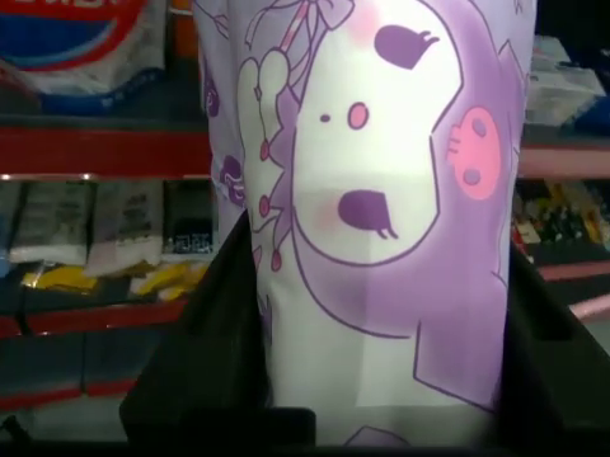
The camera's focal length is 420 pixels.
The camera is separated from the surface at (603, 70) by 18 in.
The distance between the lens and the surface at (54, 372) is 38 in.
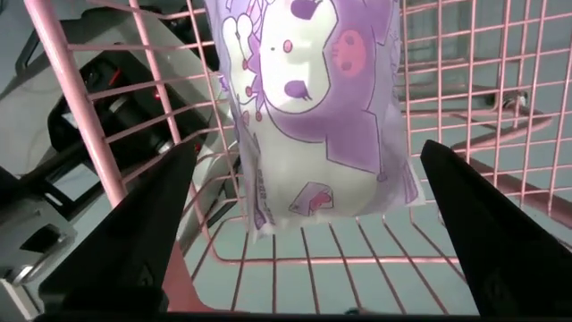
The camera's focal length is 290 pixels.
The camera is separated from the surface at (277, 148) by 5 in.
The distance between the lens and the surface at (332, 97) is 5 in.
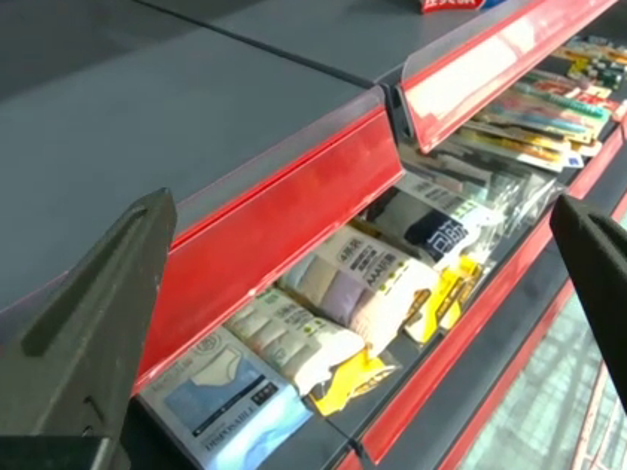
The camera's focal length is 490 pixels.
The camera is separated from the grey shelf near (78, 119) by 10 in.
The distance between the lens and the surface at (33, 26) is 14 in.
